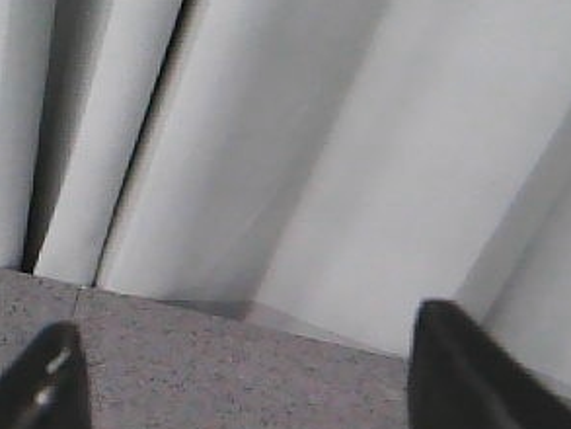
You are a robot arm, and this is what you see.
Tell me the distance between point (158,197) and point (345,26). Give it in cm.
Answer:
approx 16.0 centimetres
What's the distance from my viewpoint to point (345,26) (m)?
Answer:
Roughly 0.566 metres.
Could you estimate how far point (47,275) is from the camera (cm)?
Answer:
Point (47,275) sits about 66.0 centimetres away.
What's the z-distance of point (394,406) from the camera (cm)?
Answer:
Roughly 66.5 centimetres.
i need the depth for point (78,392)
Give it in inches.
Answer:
Close to 3.9 inches.
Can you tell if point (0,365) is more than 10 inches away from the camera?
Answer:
yes
